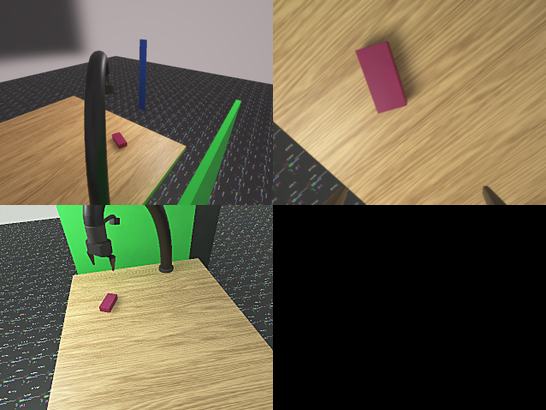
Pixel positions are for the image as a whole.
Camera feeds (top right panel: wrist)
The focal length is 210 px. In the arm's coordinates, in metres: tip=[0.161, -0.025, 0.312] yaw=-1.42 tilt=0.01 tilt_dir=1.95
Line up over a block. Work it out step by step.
Block: at (382, 77)
Going straight down, the gripper lands at: (417, 99)
Error right in the image: about -0.058 m
Error up in the image: about 0.046 m
Image right, in the arm's axes = (cos(yaw), sin(yaw)) = (cos(-1.42), sin(-1.42)) = (0.150, -0.989)
Image up, in the arm's axes = (-sin(yaw), cos(yaw)) = (0.989, 0.150)
Move = error right * image right + error up * image up = -0.058 * (0.150, -0.989) + 0.046 * (0.989, 0.150) = (0.037, 0.064) m
Target = tip + move = (0.161, -0.025) + (0.037, 0.064) = (0.198, 0.039) m
Distance to move = sqrt(0.037^2 + 0.064^2) = 0.074 m
Already lined up (within 0.02 m)? 0.074 >= 0.02, so no
